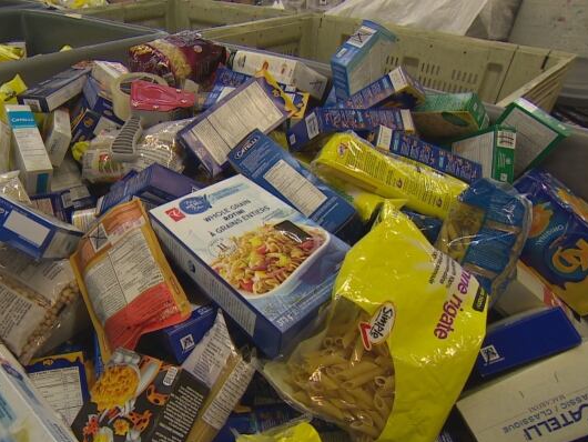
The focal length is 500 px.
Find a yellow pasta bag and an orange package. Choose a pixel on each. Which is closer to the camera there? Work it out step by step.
Yellow pasta bag: at (387, 174), depth: about 68.6 cm
Orange package: at (127, 279), depth: about 58.7 cm
Compare the depths: 58.7 < 68.6
Closer to the camera: orange package
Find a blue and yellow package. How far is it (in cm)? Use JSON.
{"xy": [579, 248], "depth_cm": 62.6}
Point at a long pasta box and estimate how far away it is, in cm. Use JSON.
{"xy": [245, 239], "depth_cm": 59.6}
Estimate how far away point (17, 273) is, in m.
0.626
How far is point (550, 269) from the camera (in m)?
0.651
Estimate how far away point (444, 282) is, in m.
0.536
